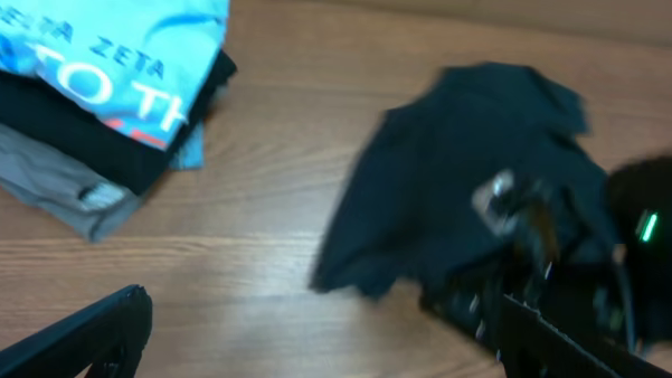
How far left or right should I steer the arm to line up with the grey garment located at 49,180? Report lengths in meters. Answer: Just about 0.258 meters to the left.
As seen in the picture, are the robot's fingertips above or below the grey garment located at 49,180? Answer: The robot's fingertips appear below the grey garment located at 49,180 in the picture.
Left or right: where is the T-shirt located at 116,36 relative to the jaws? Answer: Should be left.
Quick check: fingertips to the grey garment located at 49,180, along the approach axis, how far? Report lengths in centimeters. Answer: Still 23.0 centimeters.
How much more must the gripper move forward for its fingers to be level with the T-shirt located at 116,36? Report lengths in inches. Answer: Around 10.0 inches to go.
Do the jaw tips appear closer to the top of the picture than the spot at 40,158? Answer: No.
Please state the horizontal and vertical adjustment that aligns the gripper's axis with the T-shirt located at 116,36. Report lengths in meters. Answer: It's 0.176 meters to the left and 0.045 meters up.
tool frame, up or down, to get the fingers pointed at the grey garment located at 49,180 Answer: The gripper should go down.
